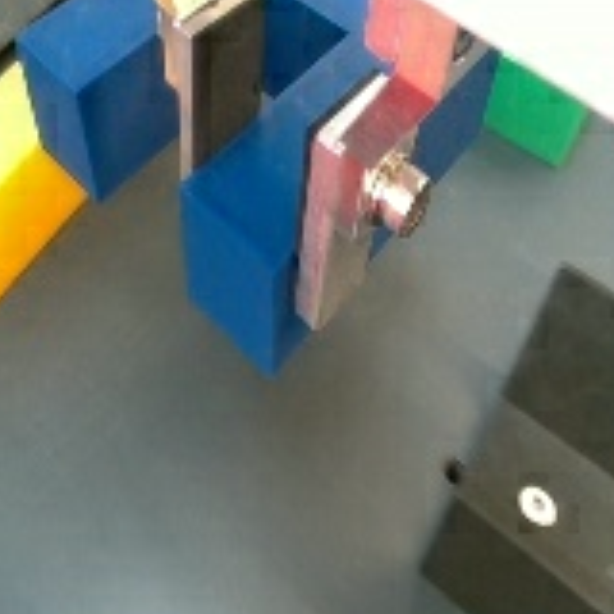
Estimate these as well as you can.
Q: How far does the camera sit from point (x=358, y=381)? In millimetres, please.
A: approximately 231 millimetres
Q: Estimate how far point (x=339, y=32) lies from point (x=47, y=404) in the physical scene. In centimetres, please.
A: approximately 14.4 centimetres
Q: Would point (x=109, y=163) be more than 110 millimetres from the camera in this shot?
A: yes
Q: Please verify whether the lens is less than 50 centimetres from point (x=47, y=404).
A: yes
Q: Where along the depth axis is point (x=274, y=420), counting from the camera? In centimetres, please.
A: approximately 22.2 centimetres
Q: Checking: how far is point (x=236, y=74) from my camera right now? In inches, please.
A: approximately 6.1 inches
